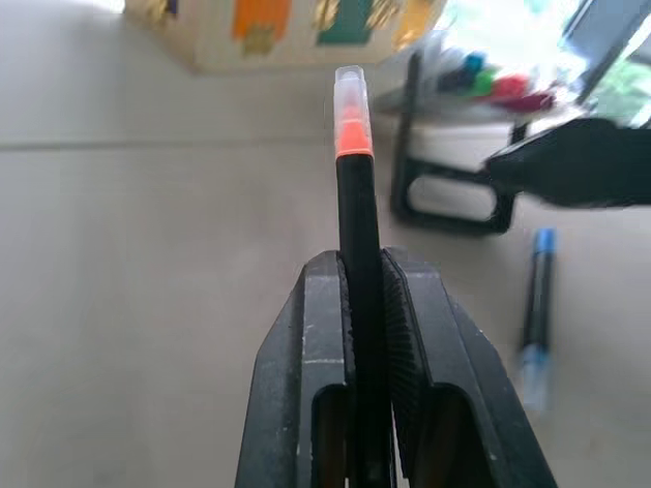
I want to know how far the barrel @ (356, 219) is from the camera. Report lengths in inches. about 3.7 inches
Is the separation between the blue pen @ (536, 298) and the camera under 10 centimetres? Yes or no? no
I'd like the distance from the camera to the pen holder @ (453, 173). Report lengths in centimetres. about 23.9 centimetres
